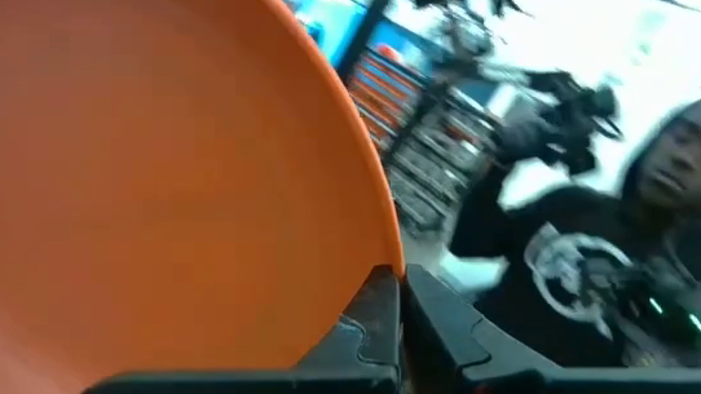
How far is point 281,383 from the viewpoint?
3.5 cm

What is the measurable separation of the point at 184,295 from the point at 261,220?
4.0 centimetres

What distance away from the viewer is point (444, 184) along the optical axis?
3.65m

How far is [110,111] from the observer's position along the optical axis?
0.13 m

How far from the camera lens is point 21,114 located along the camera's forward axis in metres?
0.13

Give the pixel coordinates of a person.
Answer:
(670, 231)

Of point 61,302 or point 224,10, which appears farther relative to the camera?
point 61,302

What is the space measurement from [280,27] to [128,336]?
11.8cm

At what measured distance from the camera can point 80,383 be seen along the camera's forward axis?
14.7cm

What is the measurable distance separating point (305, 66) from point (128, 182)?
74 mm

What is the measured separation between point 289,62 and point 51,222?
100 millimetres

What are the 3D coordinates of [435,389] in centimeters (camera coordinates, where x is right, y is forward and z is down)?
(1.5, 7.3, 3.4)

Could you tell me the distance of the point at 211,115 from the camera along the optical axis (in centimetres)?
12.3

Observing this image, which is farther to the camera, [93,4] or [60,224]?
[60,224]

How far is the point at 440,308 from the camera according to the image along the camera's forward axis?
0.252 ft

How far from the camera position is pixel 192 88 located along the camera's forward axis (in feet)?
0.40

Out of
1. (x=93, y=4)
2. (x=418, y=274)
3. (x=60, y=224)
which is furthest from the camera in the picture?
(x=60, y=224)

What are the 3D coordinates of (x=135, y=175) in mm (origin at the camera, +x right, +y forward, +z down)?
(-68, 134, -7)
